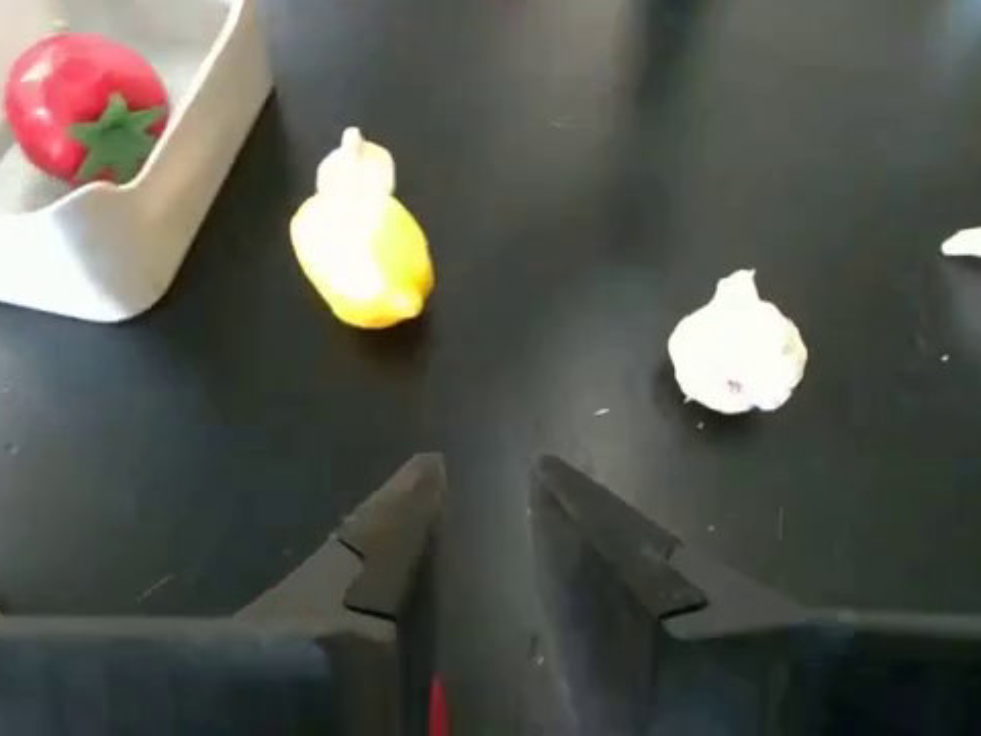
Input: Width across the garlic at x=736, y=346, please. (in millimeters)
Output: Roughly 43 mm.
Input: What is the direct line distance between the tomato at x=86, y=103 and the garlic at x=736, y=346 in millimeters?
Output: Roughly 282 mm in a straight line.
